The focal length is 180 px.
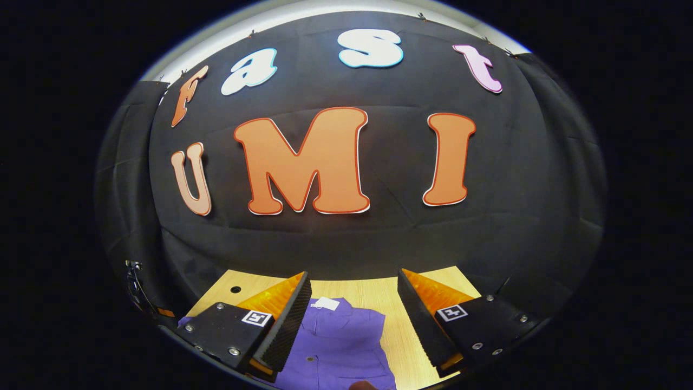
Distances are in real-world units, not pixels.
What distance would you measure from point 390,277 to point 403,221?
32.7cm

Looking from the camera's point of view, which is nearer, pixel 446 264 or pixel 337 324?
pixel 337 324

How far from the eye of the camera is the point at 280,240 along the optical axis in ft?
1.72

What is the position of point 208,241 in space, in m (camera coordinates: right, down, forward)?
(-0.599, 0.201, 0.550)

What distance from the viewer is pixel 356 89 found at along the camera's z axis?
0.33m

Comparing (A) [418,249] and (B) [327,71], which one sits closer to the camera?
(B) [327,71]

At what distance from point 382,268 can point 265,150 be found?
586 mm

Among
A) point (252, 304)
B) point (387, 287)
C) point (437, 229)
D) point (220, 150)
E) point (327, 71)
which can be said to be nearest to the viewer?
point (252, 304)

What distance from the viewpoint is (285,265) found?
1.943 ft

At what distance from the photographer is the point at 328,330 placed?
38.1 centimetres

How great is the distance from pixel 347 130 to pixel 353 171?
0.11 m

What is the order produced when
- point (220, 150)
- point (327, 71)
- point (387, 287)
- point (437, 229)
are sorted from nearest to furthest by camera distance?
1. point (327, 71)
2. point (220, 150)
3. point (437, 229)
4. point (387, 287)

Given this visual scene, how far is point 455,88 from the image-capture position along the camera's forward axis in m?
0.31

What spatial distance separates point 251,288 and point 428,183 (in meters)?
0.80

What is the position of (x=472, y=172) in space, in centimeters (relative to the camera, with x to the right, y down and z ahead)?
(37.1, -9.3, 41.1)

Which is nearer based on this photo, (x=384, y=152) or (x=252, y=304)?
(x=252, y=304)

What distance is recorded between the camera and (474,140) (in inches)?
14.49

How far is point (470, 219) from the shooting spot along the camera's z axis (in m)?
0.49

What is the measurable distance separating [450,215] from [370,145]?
0.35m

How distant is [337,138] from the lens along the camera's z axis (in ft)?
1.23

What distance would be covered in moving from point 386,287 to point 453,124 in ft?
2.18

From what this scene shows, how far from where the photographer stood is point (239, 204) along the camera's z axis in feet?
1.52

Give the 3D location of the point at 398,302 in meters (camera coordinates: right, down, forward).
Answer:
(0.178, 0.409, 0.495)
